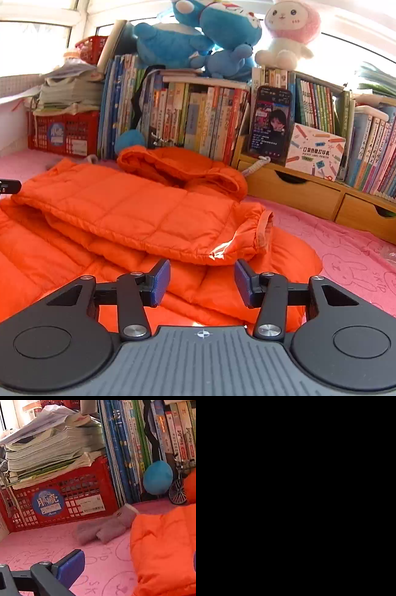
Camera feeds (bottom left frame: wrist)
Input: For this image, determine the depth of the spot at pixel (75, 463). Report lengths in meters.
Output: 0.388
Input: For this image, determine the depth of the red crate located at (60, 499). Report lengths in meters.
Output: 0.518
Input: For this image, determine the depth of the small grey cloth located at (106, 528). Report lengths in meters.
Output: 0.384
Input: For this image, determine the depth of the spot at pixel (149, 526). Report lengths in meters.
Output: 0.266
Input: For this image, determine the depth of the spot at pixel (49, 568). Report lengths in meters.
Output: 0.104
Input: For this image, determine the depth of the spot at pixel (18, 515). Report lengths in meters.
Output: 0.576
